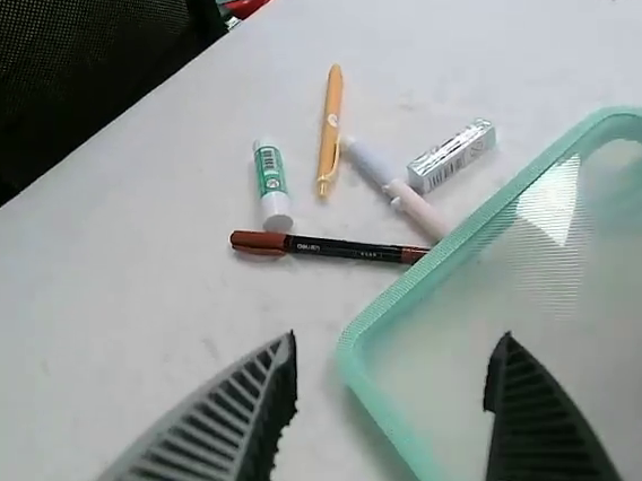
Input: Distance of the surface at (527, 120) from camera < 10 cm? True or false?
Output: false
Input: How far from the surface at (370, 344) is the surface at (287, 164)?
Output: ~16.4 cm
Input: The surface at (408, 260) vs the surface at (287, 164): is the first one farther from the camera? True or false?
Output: false
